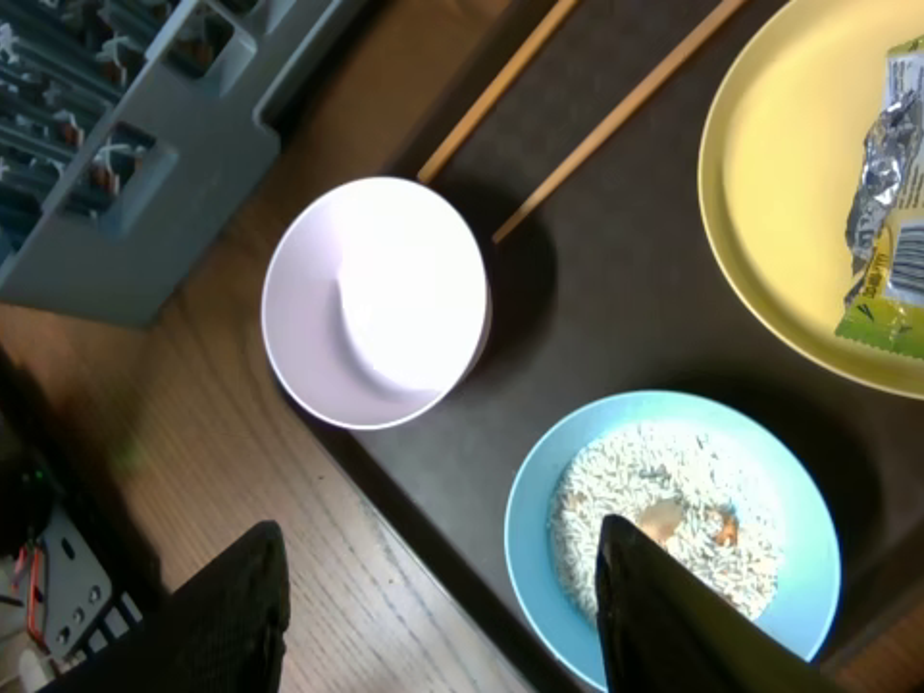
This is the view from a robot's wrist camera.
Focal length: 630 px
Operator: What's the left-right separation from the fingertips to the round yellow plate at (795, 106)?
[A] left: 16.0 cm [B] right: 16.0 cm
Robot: B
Operator: What's the left-right separation from the fingertips to the thin wooden chopstick at (690, 49)?
[A] right: 12.1 cm [B] left: 12.1 cm
Robot: A
Operator: What's the left-right separation from the fingertips to the black tray at (620, 316)?
[A] right: 8.9 cm [B] left: 8.9 cm
Robot: A
Operator: What's the left-right separation from the fingertips to the grey dish rack at (102, 156)?
[A] left: 16.7 cm [B] right: 16.7 cm
Robot: A
